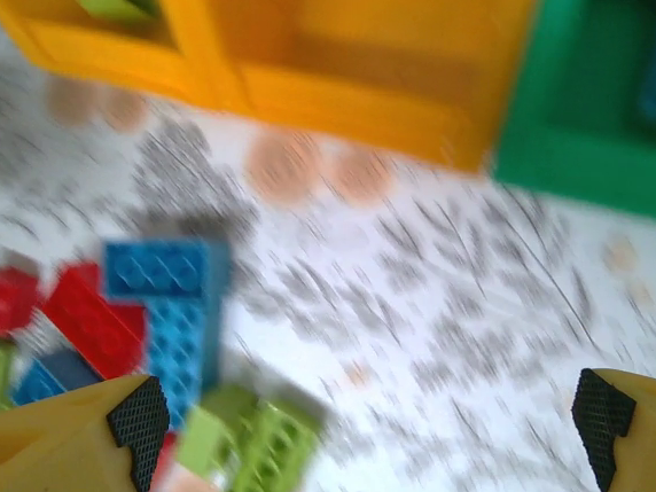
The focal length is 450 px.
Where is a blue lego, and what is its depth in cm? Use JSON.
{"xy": [179, 268], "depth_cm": 22.2}
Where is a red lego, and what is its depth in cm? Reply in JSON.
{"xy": [104, 330], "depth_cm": 23.5}
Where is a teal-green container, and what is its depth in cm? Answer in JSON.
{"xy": [579, 141], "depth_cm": 14.9}
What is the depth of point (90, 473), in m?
0.070
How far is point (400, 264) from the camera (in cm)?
21.4
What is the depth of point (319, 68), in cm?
22.1
